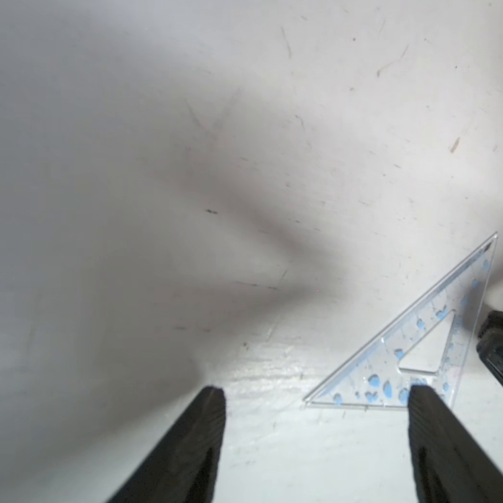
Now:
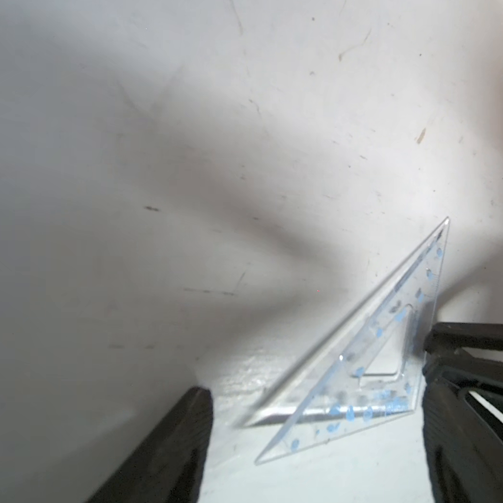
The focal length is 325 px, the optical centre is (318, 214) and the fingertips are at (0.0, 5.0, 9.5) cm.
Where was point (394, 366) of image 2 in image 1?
[436, 365]
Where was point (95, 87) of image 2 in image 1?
[169, 109]
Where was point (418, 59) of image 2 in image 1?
[454, 71]
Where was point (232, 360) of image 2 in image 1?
[273, 347]
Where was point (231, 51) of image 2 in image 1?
[281, 72]
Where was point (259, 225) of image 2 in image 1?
[300, 227]
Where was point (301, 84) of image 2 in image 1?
[342, 99]
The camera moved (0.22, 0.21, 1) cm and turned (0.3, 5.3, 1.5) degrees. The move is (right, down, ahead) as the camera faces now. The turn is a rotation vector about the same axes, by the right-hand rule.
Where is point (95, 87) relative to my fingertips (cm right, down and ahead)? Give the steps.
Same point in image 1: (169, 109)
Lens distortion: small
With the camera's turn undone = (169, 109) rotated by (-0.3, -5.3, -1.5) degrees = (128, 110)
Disparity in x = 128 - 95 = 33 px
Pixels from centre = 128 - 318 = -190 px
Depth = (focal length × move right - pixels from centre × move ahead) / disparity = (325 × 0.22 - (-190) × 1) / 33 = (71.5 - (-190)) / 33 = 261.5 / 33 = 7.9 cm
Right of the camera ≈ -5.5 cm
Down from the camera ≈ -2.9 cm
Offset = (right, down, depth) - fingertips = (-5.5, -2.9, 7.9) - (0.0, 5.0, 9.5) = (-5.5, -7.9, -1.6) cm
If I closed now, would that point be between the fingertips? no
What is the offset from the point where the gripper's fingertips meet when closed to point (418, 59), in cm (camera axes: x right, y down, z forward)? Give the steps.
Same point in image 1: (454, 71)
Lens distortion: small
With the camera's turn undone = (454, 71) rotated by (-0.3, -5.3, -1.5) degrees = (416, 75)
Disparity in y = 75 - 59 = 16 px
Pixels from centre = 75 - 214 = -139 px
Depth = (focal length × move down - pixels from centre × move ahead) / disparity = (325 × 0.21 - (-139) × 1) / 16 = (68.25 - (-139)) / 16 = 207.25 / 16 = 13.0 cm
Right of the camera ≈ 4.0 cm
Down from the camera ≈ -5.8 cm
Offset = (right, down, depth) - fingertips = (4.0, -5.8, 13.0) - (0.0, 5.0, 9.5) = (4.0, -10.8, 3.5) cm
If I closed now, would that point be between the fingertips? no
